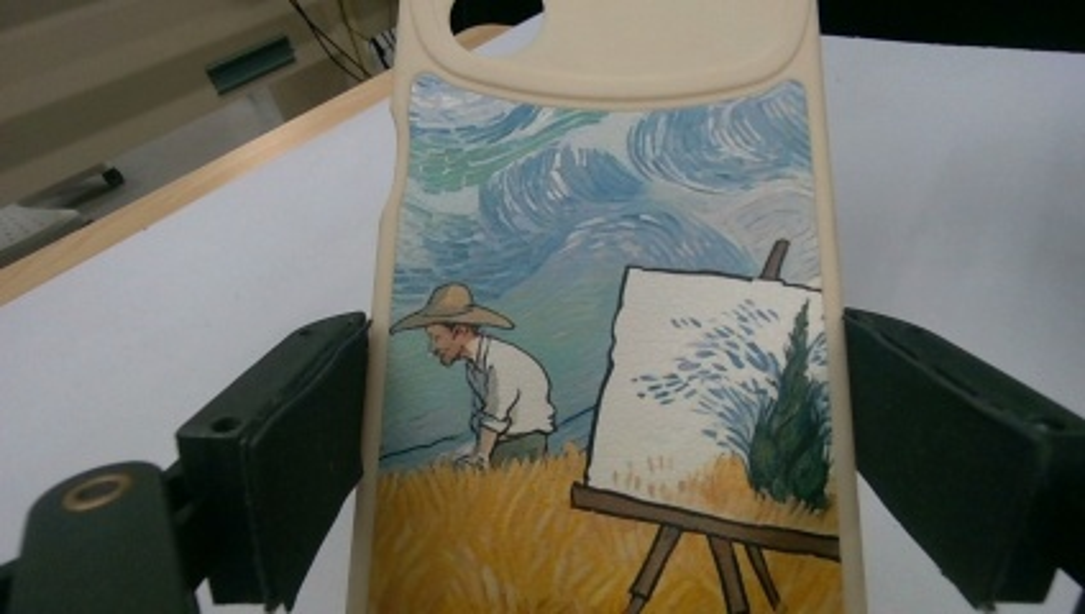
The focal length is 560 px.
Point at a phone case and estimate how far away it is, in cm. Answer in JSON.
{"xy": [602, 321], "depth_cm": 8.3}
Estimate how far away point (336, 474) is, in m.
0.08
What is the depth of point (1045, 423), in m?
0.06
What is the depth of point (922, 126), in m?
0.29
